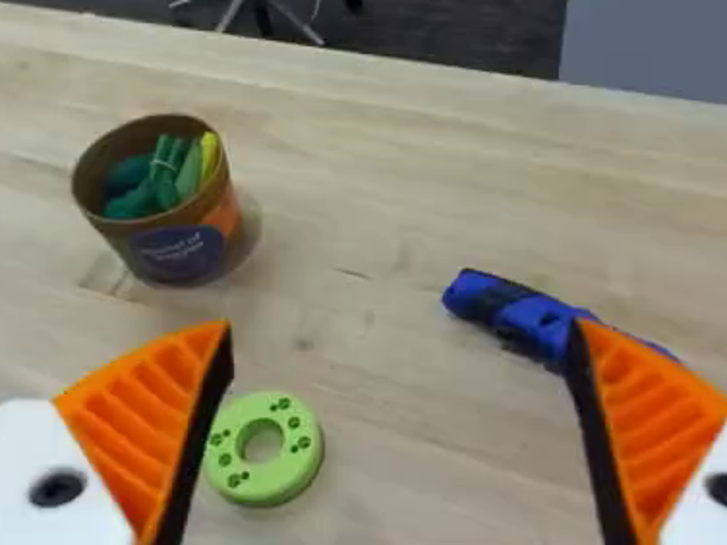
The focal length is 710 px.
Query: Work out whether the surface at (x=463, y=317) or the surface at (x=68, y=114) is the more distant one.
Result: surface at (x=68, y=114)
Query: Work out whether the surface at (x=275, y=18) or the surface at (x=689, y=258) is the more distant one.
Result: surface at (x=275, y=18)
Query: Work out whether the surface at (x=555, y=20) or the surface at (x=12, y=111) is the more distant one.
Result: surface at (x=555, y=20)
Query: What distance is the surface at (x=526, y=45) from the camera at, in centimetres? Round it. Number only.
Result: 229
